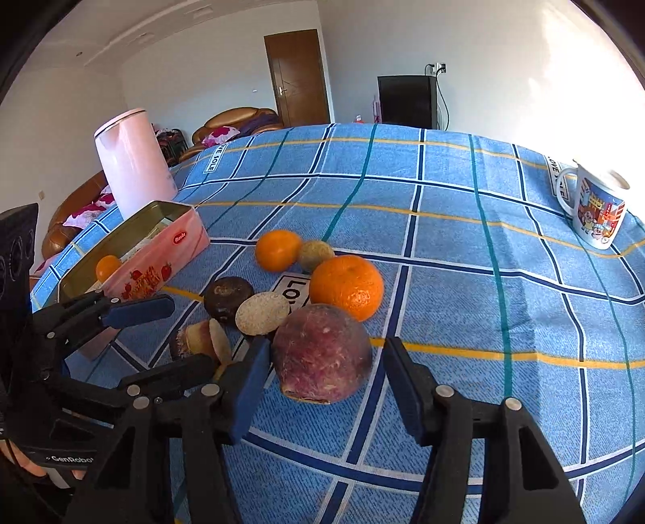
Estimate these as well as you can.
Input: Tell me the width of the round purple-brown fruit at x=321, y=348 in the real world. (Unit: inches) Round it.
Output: 2 inches.
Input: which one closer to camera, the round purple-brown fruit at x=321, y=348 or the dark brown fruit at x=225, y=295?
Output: The round purple-brown fruit.
